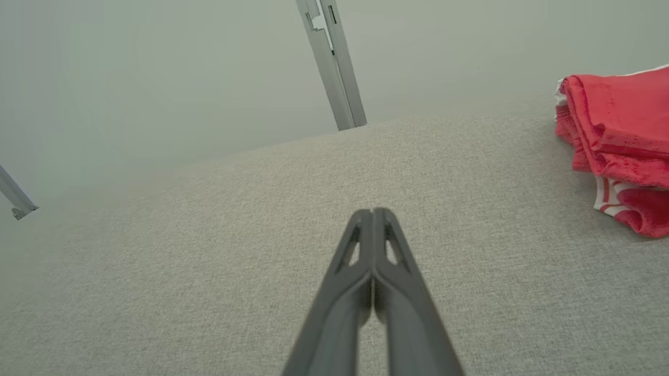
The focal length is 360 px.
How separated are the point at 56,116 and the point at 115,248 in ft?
2.539

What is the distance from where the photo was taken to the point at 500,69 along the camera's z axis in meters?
0.726

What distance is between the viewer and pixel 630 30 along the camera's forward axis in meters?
0.642

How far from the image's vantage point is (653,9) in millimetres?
615

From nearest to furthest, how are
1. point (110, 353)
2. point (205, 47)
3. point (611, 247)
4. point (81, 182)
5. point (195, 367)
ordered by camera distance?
point (611, 247) < point (195, 367) < point (110, 353) < point (205, 47) < point (81, 182)

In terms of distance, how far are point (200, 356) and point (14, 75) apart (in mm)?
1036

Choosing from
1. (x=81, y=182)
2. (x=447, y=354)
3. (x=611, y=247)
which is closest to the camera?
(x=447, y=354)

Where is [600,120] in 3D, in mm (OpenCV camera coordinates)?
(175, -44, 222)

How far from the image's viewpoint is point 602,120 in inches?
8.70

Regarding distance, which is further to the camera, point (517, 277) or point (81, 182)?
point (81, 182)

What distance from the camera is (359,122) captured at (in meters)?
0.846

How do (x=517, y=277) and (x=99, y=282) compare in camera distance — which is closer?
(x=517, y=277)

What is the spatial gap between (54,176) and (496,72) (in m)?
1.218

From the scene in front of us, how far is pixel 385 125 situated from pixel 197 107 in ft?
1.856

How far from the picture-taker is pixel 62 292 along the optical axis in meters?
0.362

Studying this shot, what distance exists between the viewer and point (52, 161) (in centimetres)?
104.0

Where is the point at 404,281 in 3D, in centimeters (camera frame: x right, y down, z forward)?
(1.5, 2.0, 7.5)

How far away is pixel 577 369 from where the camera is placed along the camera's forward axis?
172mm

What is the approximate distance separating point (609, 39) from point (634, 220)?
0.645 m

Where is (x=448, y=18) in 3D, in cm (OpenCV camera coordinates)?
(22.6, -33.6, 69.5)

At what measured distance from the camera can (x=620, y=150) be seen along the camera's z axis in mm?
204

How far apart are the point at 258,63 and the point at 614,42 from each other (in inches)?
28.79

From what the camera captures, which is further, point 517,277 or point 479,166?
point 479,166
